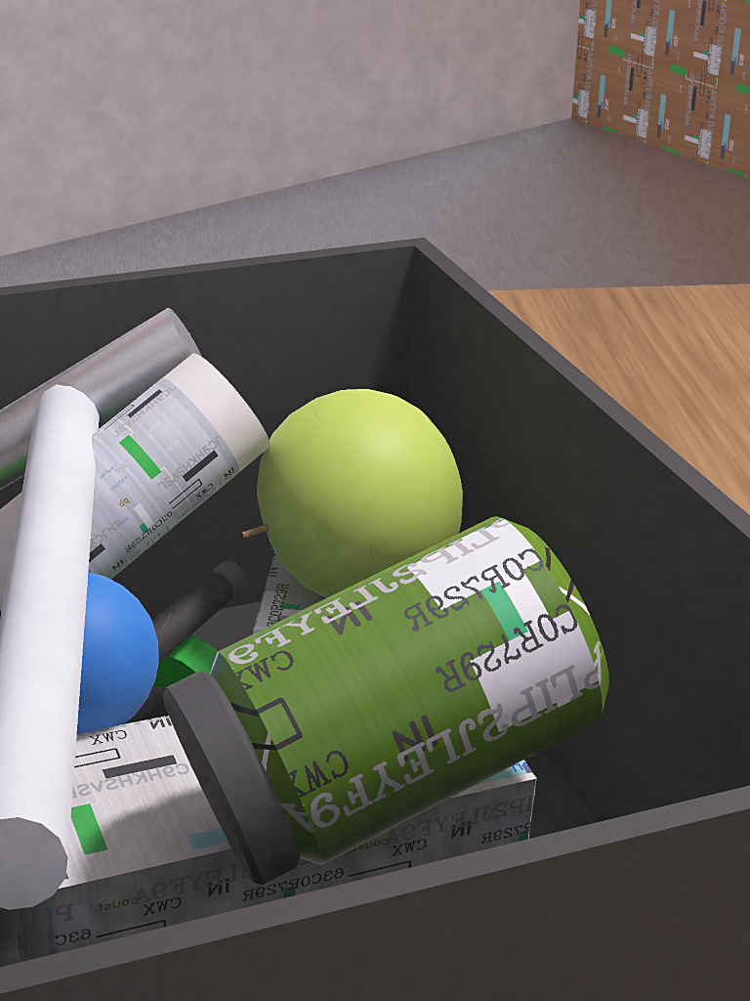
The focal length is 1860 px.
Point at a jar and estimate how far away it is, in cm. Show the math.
Pixel: (390, 697)
Opposite edges: (341, 592), (444, 800)
Apparent span = sqrt((444 - 341)**2 + (800 - 592)**2) = 232 px
Physical span ~ 6.8 cm
Distance from the camera = focal length * physical span / apparent span = 1860 * 6.8 / 232 = 54.5 cm
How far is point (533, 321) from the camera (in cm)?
117.4
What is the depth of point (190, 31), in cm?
331.3
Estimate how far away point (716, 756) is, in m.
0.63
